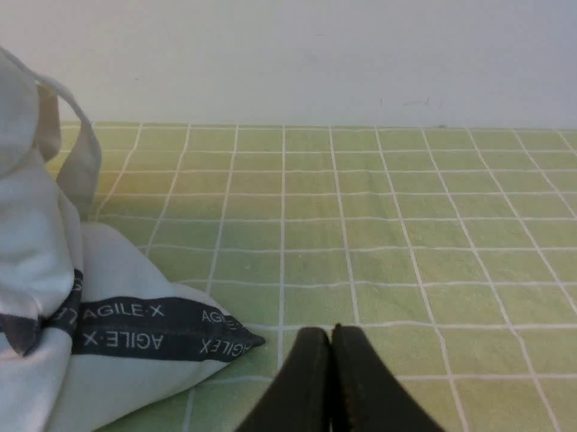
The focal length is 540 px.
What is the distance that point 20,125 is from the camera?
245 mm

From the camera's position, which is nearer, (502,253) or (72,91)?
(502,253)

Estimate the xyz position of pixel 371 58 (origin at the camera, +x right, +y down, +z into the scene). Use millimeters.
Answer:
(84, -160, 554)

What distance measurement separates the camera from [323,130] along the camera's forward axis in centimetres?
59.5

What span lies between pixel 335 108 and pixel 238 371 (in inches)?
13.74

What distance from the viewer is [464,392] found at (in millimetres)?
314

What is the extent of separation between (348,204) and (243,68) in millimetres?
190

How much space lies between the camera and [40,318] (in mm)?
219

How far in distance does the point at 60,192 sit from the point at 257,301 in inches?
6.21

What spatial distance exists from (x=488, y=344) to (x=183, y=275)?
213 millimetres

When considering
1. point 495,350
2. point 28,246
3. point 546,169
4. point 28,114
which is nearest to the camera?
point 28,246

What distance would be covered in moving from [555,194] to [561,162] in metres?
0.07

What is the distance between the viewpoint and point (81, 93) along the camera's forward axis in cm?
57.8

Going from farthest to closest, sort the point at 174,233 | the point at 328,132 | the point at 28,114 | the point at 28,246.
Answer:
the point at 328,132 > the point at 174,233 > the point at 28,114 > the point at 28,246

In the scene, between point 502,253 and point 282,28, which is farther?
point 282,28

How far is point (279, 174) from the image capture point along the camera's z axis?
1.697ft

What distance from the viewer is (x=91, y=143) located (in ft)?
1.19

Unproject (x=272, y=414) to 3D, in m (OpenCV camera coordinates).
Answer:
(-0.002, 0.030, 0.081)

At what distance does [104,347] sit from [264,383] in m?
0.11

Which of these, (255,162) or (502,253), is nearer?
(502,253)

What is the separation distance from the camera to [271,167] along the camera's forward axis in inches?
20.78

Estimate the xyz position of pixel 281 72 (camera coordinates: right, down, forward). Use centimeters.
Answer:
(-0.7, -14.7, 56.4)

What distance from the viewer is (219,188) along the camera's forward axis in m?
0.49
